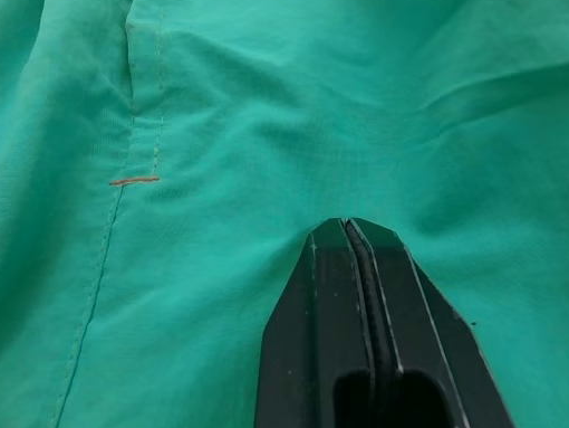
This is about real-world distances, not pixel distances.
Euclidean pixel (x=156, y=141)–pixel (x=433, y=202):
0.07 m
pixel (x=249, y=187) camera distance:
0.10 m
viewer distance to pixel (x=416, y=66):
0.11 m
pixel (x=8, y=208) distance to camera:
0.09 m
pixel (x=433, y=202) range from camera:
0.10 m
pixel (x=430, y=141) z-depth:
0.10 m
